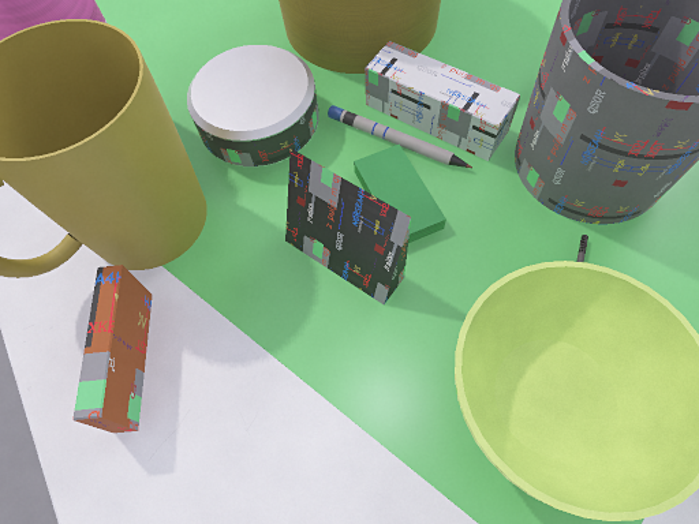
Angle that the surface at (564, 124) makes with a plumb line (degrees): 2 deg
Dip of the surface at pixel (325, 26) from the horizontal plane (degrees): 88 deg
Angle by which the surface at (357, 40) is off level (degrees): 88 deg
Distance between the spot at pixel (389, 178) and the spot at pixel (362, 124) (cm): 5 centimetres
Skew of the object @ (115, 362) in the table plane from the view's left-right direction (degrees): 85 deg
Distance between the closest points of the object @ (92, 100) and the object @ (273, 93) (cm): 2 centimetres
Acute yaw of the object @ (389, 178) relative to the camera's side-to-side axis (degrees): 67 deg
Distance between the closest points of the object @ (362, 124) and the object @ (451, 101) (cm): 1 centimetre
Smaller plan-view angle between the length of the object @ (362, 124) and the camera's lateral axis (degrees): 30 deg
